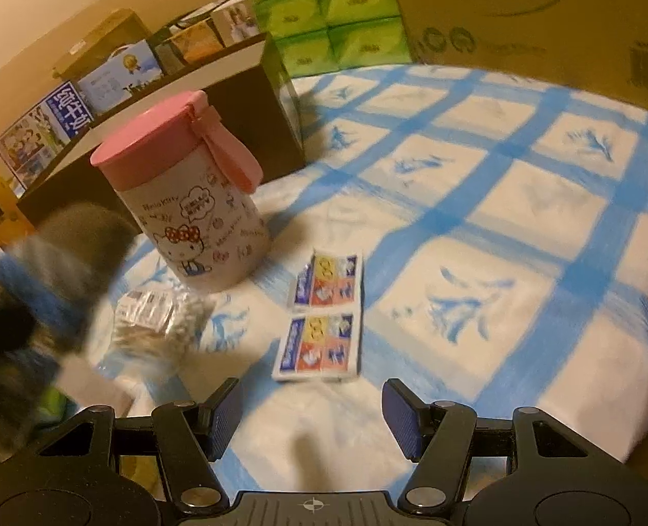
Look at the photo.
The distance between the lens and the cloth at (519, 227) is 23.6 cm.
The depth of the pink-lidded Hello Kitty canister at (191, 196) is 24.4 cm.
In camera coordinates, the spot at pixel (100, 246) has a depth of 15.1 cm.
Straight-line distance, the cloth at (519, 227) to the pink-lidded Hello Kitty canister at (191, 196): 22.2 cm.
